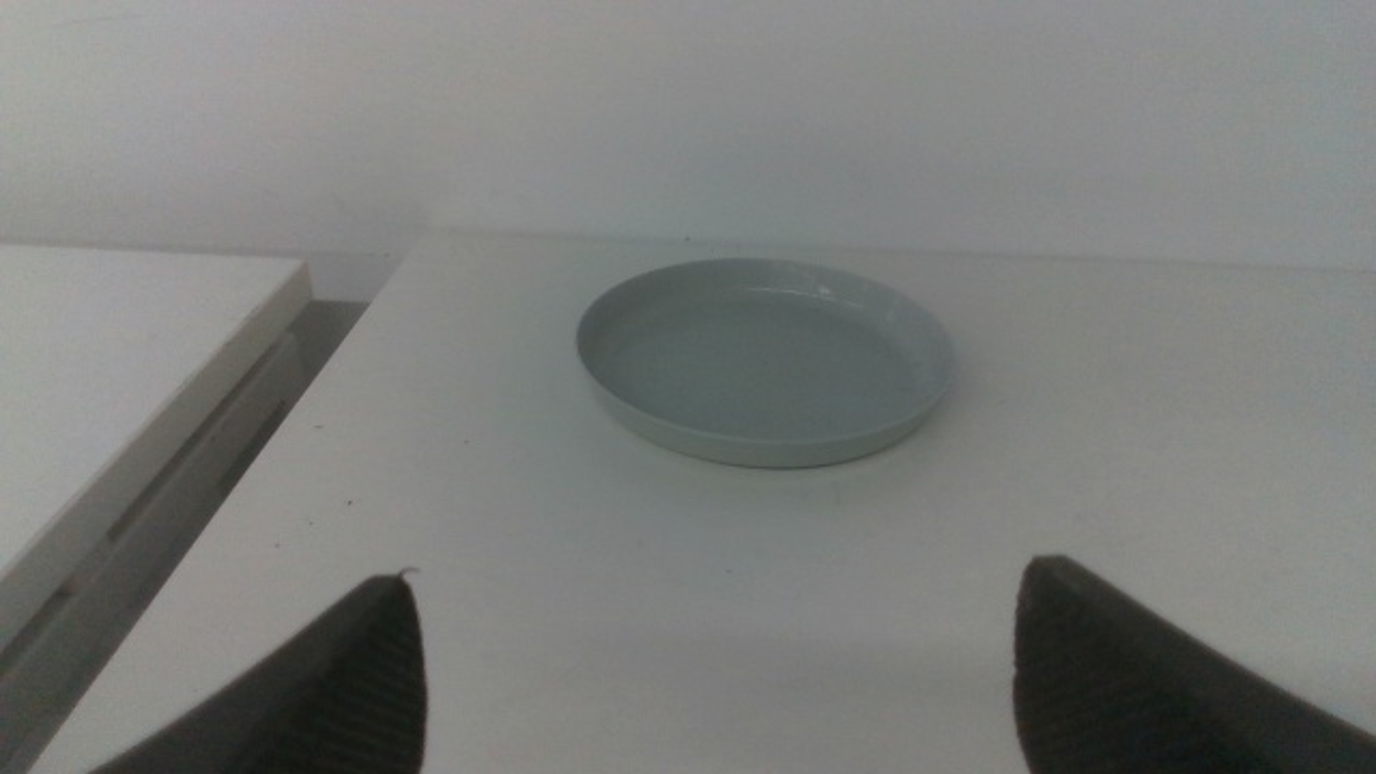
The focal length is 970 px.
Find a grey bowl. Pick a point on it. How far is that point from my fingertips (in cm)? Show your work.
Where the fingertips would meet: pixel (729, 626), depth ≈ 11.9 cm
Grey bowl: pixel (770, 364), depth ≈ 48.3 cm
Ahead = object depth − fingertip depth = 48.3 − 11.9 = 36.4 cm
Right of the fingertips ≈ 3.2 cm
Down from the fingertips ≈ -4.2 cm
Straight-line distance = √(ahead² + right² + down²) = √(36.4² + 3.2² + (-4.2)²) = 36.8 cm
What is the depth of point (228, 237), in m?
0.633
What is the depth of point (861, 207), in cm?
60.2
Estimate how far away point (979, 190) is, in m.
0.593
